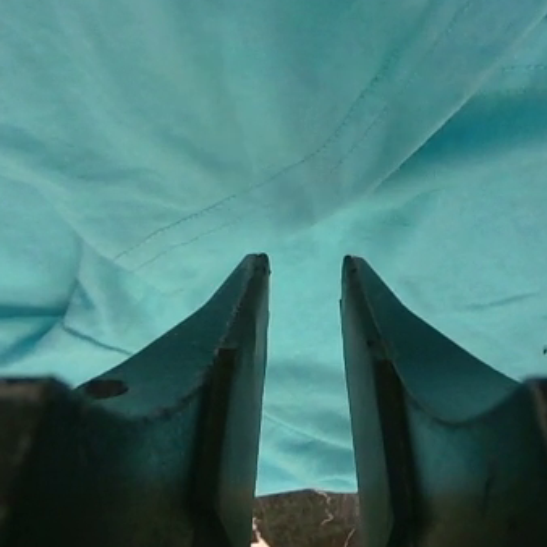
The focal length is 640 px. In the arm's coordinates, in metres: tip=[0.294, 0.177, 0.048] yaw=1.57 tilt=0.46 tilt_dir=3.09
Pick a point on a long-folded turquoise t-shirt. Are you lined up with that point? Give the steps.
Long-folded turquoise t-shirt: at (118, 46)
Spot straight below the gripper: (302, 228)
Offset right in the picture ≈ -0.042 m
Offset up in the picture ≈ 0.050 m
Picture right, in the arm's axes = (cos(yaw), sin(yaw)) = (cos(1.57), sin(1.57)) = (0.001, 1.000)
Picture up, in the arm's axes = (-sin(yaw), cos(yaw)) = (-1.000, 0.001)
Move = offset right × picture right + offset up × picture up = -0.042 × (0.001, 1.000) + 0.050 × (-1.000, 0.001) = (-0.050, -0.042) m
New position = tip + move = (0.294, 0.177) + (-0.050, -0.042) = (0.244, 0.135) m
Length of the move = √((-0.050)² + (-0.042)²) = 0.065 m
Lined up (within 0.02 m)? 0.065 ≥ 0.02, so no
